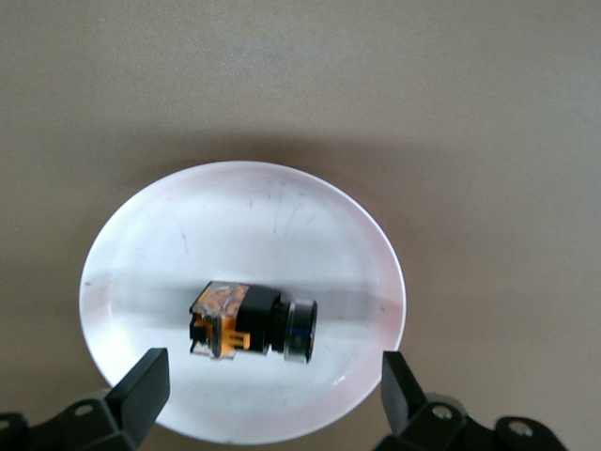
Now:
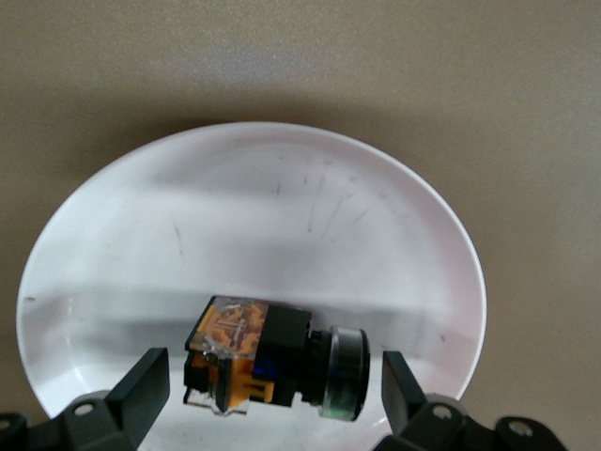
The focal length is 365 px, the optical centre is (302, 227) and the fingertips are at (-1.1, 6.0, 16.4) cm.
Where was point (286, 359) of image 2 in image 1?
[257, 318]
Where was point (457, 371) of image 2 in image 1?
[394, 333]
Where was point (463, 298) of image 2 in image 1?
[390, 278]
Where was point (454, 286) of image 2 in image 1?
[382, 269]
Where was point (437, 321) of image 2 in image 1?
[376, 296]
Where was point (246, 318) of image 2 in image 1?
[232, 294]
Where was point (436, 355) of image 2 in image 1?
[379, 322]
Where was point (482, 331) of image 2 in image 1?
[404, 302]
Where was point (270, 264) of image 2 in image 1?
[249, 256]
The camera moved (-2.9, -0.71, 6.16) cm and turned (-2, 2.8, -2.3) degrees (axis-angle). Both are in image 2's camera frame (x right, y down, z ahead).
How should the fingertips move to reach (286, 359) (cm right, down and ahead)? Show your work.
Same point in image 1: (257, 318)
Lens distortion: small
With the camera's turn undone = (257, 318) rotated by (2, -2.8, 2.3) degrees = (236, 303)
Shift in y = 303 - 359 = -56 px
Pixels from centre = 303 - 227 = 76 px
Depth = (focal length * move down - pixels from centre * move ahead) / shift = (365 * (-0.71) - 76 * 6.16) / (-56) = (-259.15 - 468.16) / (-56) = -727.31 / (-56) = 13.0 cm
Right of the camera = (x - centre x) * depth / focal length = (286 - 302) * 13.0 / 365 = -0.6 cm
Down from the camera = (y - centre y) * depth / focal length = (359 - 227) * 13.0 / 365 = 4.7 cm
From the fingertips = (right, down, depth) - fingertips = (-0.6, 4.7, 13.0) - (-1.1, 6.0, 16.4) = (0.5, -1.3, -3.4) cm
Between the fingers? maybe
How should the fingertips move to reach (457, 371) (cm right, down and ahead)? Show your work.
Same point in image 1: (394, 333)
Lens distortion: small
With the camera's turn undone = (394, 333) rotated by (2, -2.8, 2.3) degrees = (371, 321)
Shift in x = 371 - 457 = -86 px
Pixels from centre = 371 - 302 = 69 px
Depth = (focal length * move right - pixels from centre * move ahead) / shift = (365 * (-2.9) - 69 * 6.16) / (-86) = (-1058.5 - 425.04) / (-86) = -1483.54 / (-86) = 17.3 cm
Right of the camera: about 7.4 cm
Down from the camera: about 6.9 cm
From the fingertips = (right, down, depth) - fingertips = (7.4, 6.9, 17.3) - (-1.1, 6.0, 16.4) = (8.5, 0.9, 0.9) cm
Between the fingers? no
